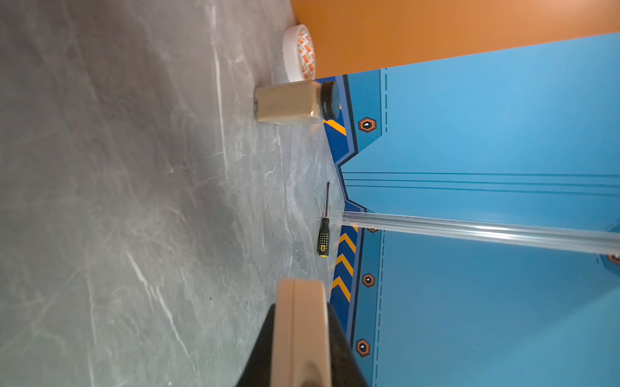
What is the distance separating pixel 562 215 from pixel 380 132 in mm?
596

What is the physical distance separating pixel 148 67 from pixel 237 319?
0.269m

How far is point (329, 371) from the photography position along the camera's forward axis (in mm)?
60

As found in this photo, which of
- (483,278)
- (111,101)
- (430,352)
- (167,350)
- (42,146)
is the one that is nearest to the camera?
(42,146)

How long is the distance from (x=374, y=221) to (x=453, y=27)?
660 mm

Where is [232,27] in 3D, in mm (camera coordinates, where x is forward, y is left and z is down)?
(247, 88, -176)

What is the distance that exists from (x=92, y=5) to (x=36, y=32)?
1.48 inches

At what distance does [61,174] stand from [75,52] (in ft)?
0.224

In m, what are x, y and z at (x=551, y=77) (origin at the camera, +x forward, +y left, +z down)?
(0.399, -0.412, -0.186)

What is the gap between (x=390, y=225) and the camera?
90.0 centimetres

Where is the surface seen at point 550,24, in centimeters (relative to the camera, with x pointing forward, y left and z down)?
(34.2, -35.4, -23.3)

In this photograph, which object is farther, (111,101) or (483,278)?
(483,278)

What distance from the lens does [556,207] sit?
2.171 ft

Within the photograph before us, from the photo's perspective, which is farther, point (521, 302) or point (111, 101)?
point (521, 302)

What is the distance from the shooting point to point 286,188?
0.396m

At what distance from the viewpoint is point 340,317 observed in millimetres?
801

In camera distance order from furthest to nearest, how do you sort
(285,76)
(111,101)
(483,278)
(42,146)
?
(483,278), (285,76), (111,101), (42,146)

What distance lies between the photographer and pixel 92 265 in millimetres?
140

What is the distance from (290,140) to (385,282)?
64.3cm

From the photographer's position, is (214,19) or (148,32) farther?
(214,19)

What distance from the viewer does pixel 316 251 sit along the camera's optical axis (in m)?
0.581

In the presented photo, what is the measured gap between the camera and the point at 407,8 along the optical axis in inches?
14.05

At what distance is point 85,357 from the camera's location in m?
0.140
